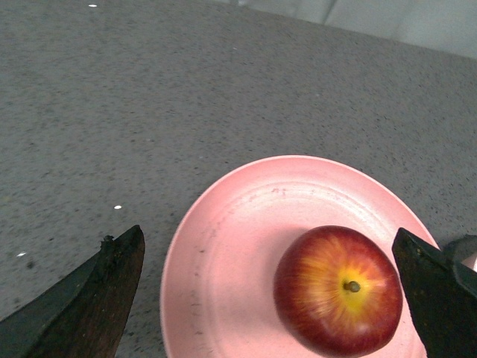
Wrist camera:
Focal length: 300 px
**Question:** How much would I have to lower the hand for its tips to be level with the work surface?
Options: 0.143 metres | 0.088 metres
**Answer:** 0.143 metres

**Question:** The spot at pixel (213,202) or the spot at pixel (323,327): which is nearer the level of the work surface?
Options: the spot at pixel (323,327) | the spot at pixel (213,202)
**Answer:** the spot at pixel (213,202)

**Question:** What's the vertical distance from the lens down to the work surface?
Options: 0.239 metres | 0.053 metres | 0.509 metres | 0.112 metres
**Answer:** 0.239 metres

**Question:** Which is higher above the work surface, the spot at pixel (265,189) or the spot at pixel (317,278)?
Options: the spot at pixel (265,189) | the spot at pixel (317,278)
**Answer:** the spot at pixel (317,278)

